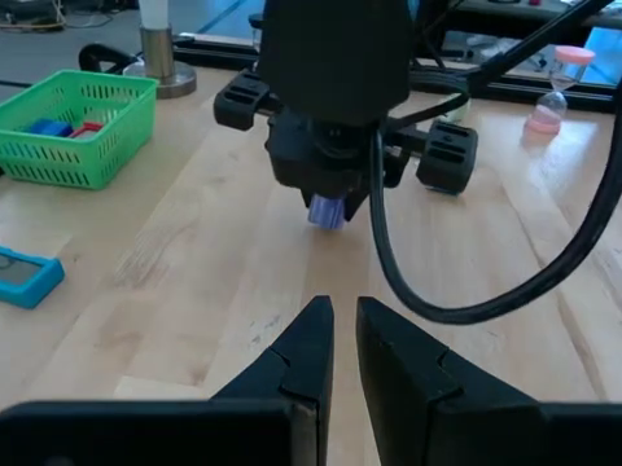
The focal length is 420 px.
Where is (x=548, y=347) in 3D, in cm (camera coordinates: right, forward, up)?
(15.3, 27.0, -7.4)

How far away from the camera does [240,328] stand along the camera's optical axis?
0.263 meters

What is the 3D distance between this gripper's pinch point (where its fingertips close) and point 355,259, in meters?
0.217

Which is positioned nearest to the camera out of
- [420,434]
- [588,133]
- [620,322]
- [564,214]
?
[420,434]

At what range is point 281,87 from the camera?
17.6 centimetres

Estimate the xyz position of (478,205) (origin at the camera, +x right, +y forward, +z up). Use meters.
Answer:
(0.159, 0.401, 0.026)

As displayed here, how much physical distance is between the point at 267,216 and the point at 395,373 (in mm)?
294

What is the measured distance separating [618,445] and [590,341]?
0.964ft

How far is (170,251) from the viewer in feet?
1.034

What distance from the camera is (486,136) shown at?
52.2 centimetres

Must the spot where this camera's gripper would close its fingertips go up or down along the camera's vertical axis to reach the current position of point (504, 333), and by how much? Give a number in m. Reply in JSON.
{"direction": "down", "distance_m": 0.046}

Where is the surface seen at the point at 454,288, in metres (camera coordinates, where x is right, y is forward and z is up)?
(0.105, 0.309, -0.040)

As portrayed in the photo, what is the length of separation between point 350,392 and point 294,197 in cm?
19.9

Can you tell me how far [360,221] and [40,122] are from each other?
0.320 m

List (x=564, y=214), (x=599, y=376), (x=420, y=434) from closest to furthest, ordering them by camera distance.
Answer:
(x=420, y=434) → (x=599, y=376) → (x=564, y=214)

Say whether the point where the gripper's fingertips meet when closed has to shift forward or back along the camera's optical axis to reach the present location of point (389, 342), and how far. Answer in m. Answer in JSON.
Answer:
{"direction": "back", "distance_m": 0.031}

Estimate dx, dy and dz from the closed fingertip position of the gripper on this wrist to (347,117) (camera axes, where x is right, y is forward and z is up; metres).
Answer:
(0.007, 0.071, 0.070)

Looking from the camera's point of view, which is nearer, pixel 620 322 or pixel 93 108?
pixel 620 322

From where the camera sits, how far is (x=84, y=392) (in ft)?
0.721

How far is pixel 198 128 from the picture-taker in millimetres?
481

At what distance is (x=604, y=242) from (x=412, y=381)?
0.387 m

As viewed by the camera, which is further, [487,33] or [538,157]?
[487,33]

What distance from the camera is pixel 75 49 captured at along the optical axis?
3.060 meters

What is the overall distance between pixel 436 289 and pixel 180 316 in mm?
179

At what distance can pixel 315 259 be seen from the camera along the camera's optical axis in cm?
32.1

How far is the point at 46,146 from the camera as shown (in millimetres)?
338

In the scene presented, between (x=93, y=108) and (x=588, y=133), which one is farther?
(x=588, y=133)
